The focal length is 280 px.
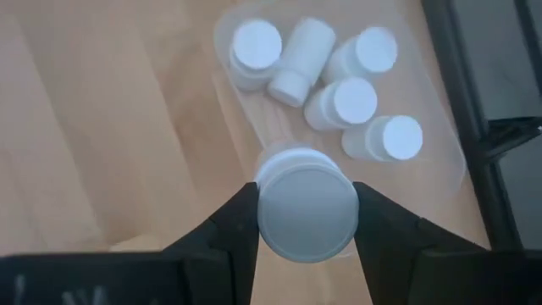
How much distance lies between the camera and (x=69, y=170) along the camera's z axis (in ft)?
0.809

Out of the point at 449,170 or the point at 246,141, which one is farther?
the point at 449,170

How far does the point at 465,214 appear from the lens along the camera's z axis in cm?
31.9

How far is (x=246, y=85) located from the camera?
9.73 inches

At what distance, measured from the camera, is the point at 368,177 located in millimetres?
297

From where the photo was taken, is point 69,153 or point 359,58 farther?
point 69,153

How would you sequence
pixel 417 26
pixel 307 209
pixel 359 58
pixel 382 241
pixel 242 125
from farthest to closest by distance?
pixel 417 26 > pixel 242 125 > pixel 359 58 > pixel 307 209 > pixel 382 241

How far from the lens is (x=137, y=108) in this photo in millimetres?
255

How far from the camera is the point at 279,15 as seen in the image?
10.83 inches

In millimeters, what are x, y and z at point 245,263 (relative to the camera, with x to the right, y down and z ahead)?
(-7, 31, 77)

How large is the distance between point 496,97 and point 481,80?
28 millimetres

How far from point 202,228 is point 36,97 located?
266 millimetres

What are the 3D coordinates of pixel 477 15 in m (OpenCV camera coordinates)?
(0.237, -0.158, 0.313)

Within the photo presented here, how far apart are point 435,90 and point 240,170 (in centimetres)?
23.6

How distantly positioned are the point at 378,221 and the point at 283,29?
24.6cm

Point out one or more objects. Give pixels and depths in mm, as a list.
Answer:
- white pill bottle (305, 203): 93 mm

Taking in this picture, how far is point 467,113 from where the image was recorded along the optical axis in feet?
0.971

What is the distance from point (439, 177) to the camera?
312 mm
